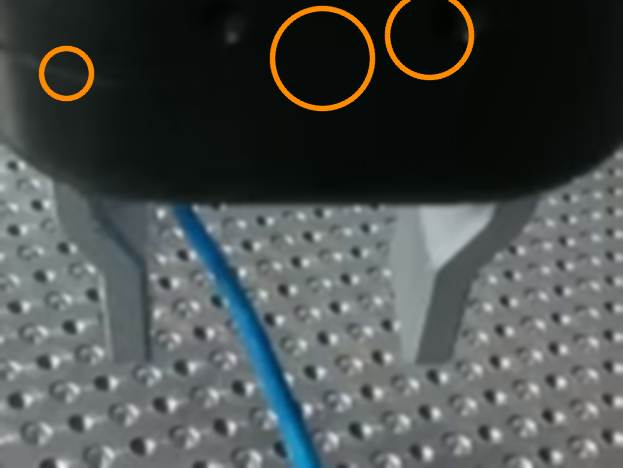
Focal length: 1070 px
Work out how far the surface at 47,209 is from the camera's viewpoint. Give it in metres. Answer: 0.402
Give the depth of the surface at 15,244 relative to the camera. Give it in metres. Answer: 0.380
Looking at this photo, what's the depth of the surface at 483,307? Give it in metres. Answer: 0.424
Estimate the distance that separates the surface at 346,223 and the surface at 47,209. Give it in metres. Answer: 0.124
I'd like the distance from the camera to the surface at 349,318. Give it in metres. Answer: 0.393
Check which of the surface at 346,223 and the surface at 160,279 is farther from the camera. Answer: surface at 346,223
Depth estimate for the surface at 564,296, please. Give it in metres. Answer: 0.440
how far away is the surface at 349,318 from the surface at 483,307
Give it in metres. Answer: 0.061
